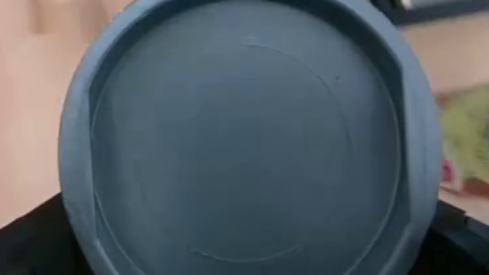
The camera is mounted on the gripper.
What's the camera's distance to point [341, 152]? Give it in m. Around 0.094m.
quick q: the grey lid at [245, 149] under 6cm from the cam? No.
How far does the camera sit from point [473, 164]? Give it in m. Around 0.218m.
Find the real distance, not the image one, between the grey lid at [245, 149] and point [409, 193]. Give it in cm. Around 3.2cm.
